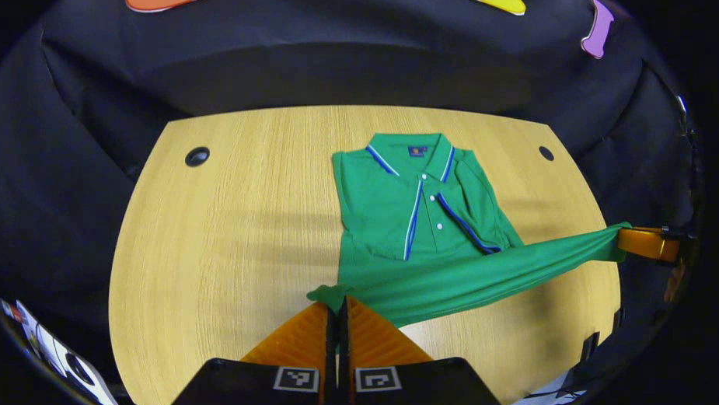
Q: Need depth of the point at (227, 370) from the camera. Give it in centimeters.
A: In this image, the depth of the point at (227, 370) is roughly 5.9 cm.
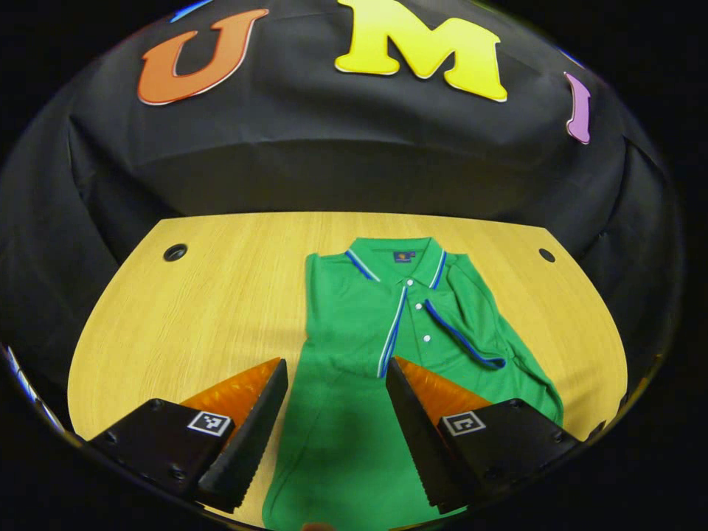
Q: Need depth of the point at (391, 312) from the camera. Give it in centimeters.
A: In this image, the depth of the point at (391, 312) is roughly 31.8 cm.
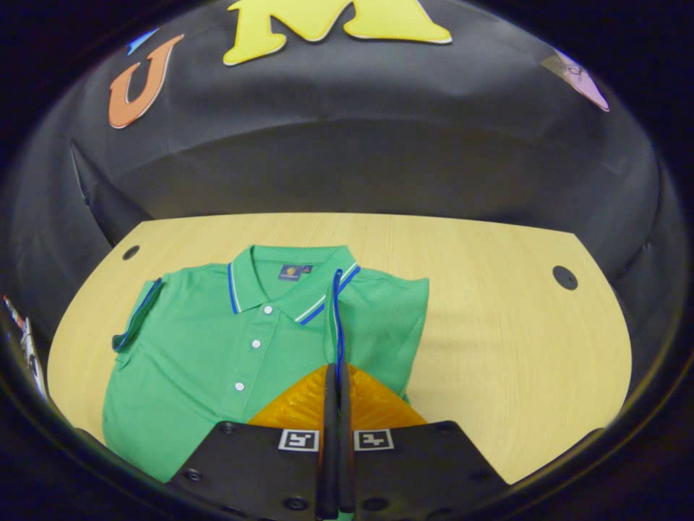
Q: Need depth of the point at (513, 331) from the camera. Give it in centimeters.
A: In this image, the depth of the point at (513, 331) is roughly 19.5 cm.
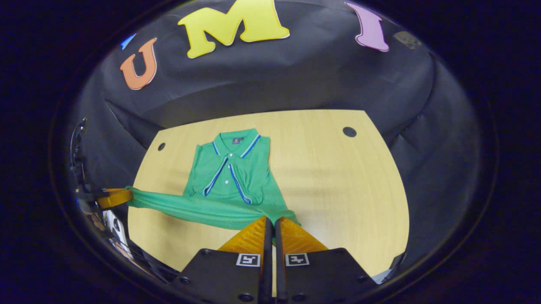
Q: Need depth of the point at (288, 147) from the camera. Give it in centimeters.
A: In this image, the depth of the point at (288, 147) is roughly 44.3 cm.
